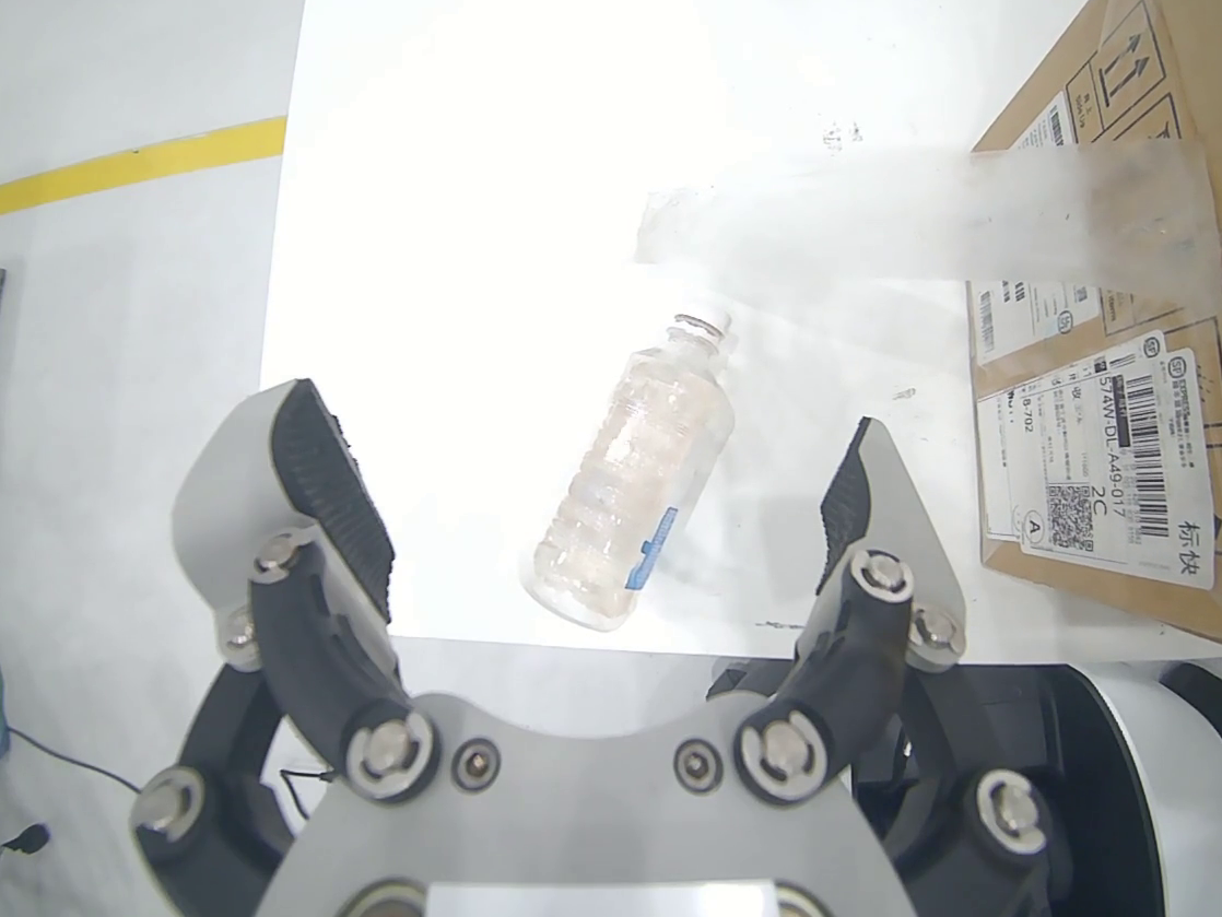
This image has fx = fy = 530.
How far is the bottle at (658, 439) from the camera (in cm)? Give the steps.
True size: about 18.4 cm
Endpoints: (569, 619), (723, 308)
Size in the image = sqrt((723 - 569)^2 + (619 - 308)^2) = 347 px
Depth = focal length * true size / size in the image = 530 * 18.4 / 347 = 28.1 cm
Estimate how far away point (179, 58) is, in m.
1.247
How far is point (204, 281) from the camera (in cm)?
113.0
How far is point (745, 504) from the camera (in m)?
0.307
